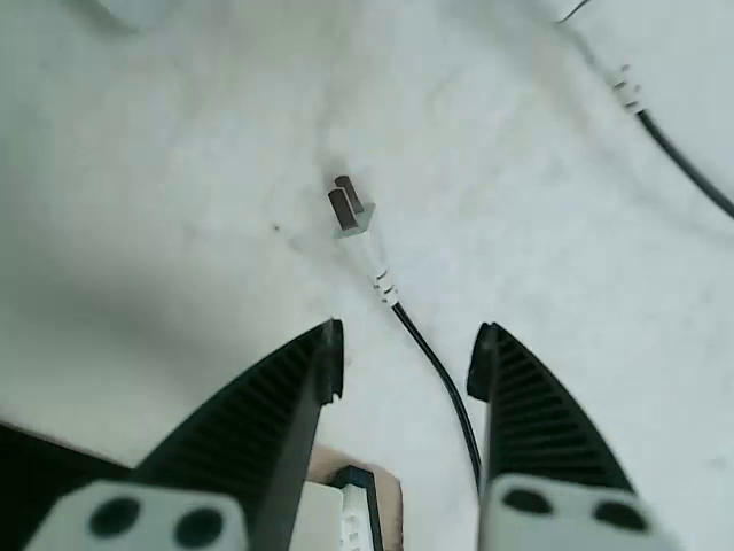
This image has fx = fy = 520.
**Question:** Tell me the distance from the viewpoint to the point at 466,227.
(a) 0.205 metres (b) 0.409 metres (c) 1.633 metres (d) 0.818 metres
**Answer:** (a)

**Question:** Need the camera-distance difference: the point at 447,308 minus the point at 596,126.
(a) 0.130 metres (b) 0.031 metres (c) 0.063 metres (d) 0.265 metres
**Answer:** (b)

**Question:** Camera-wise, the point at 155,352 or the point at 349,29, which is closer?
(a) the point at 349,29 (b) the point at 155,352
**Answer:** (a)

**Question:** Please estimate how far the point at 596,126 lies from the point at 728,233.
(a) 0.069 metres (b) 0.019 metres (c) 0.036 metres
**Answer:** (a)

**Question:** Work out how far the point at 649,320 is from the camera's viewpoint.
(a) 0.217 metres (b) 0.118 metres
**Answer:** (a)

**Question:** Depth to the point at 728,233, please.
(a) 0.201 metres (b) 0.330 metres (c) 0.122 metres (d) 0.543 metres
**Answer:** (a)

